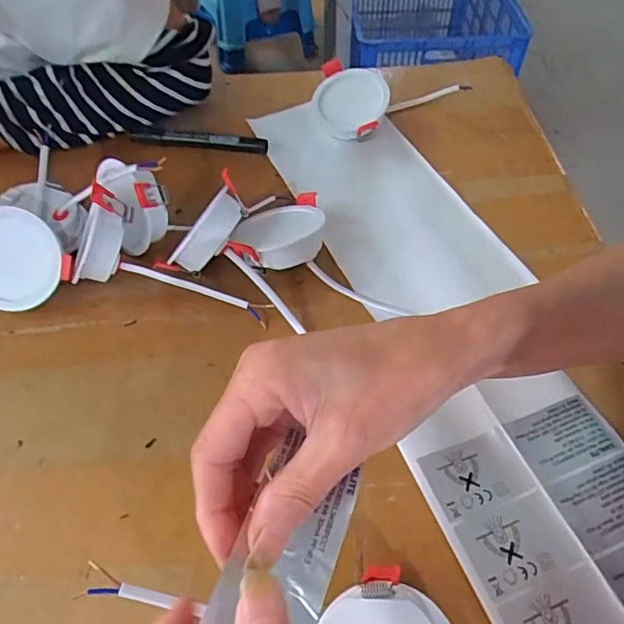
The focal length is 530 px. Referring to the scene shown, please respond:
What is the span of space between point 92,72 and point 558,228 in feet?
1.407

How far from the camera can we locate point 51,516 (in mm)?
302

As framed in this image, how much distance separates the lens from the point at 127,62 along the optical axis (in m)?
0.468

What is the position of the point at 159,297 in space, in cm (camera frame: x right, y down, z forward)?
(-11.4, -1.1, 39.7)

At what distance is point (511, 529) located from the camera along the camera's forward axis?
0.965ft

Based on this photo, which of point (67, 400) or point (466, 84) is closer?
point (67, 400)

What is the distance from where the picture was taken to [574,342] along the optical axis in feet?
0.890

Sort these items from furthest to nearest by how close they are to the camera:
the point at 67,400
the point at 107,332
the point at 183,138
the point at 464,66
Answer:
the point at 464,66
the point at 183,138
the point at 107,332
the point at 67,400

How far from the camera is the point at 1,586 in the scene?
28.1cm

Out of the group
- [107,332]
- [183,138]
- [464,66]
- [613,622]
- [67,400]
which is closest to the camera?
[613,622]

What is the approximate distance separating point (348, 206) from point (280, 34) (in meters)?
2.090

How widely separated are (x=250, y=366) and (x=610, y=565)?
0.228 meters

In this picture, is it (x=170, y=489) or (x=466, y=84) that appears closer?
(x=170, y=489)

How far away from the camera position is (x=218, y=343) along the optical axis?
1.227 feet

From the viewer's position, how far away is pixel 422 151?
50.7 centimetres

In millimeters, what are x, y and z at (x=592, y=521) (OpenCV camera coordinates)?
(156, 116, 295)

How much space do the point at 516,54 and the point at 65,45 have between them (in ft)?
4.847

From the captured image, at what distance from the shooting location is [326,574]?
0.666 ft

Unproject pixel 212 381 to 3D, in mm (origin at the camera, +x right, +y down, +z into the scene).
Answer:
(-67, 47, 357)

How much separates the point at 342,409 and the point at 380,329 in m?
0.037

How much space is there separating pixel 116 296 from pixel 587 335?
0.318 m

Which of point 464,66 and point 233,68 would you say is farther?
point 233,68

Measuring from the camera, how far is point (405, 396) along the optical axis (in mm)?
201
